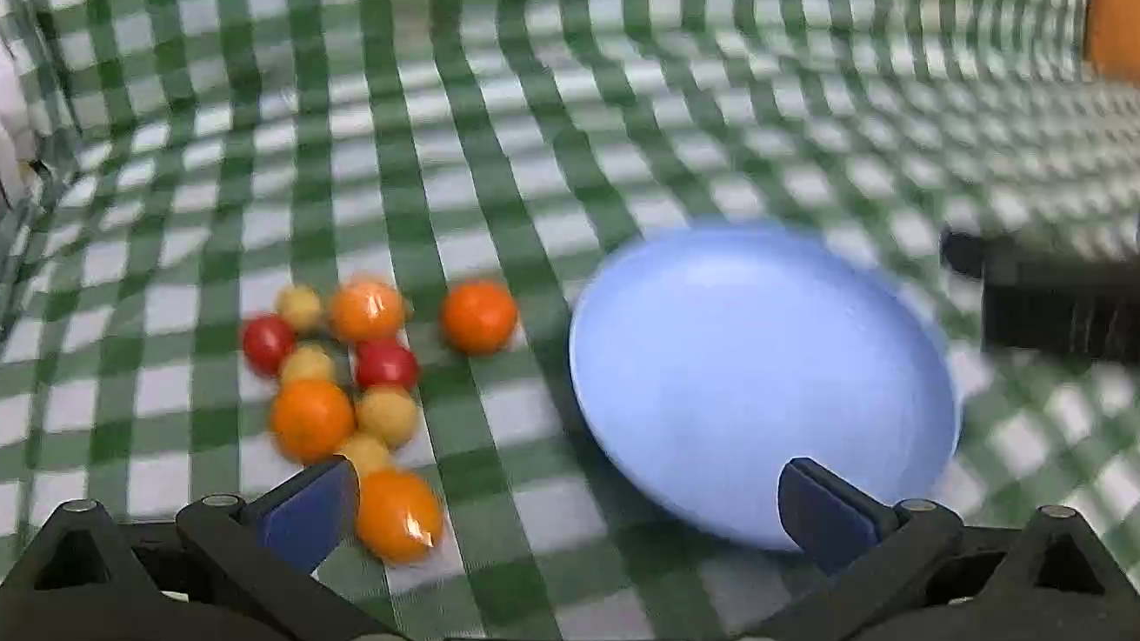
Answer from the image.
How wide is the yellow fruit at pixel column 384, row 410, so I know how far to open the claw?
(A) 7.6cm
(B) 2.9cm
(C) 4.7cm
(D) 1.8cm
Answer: (B)
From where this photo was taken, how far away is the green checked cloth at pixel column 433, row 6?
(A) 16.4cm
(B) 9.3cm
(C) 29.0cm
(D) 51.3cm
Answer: (D)
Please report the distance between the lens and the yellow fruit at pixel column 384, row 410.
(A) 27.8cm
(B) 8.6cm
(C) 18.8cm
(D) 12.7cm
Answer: (A)
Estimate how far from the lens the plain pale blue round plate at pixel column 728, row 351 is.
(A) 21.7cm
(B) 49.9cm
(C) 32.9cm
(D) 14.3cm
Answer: (C)
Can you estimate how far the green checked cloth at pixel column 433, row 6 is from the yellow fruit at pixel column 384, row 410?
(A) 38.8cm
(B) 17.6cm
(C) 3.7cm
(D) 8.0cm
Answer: (A)
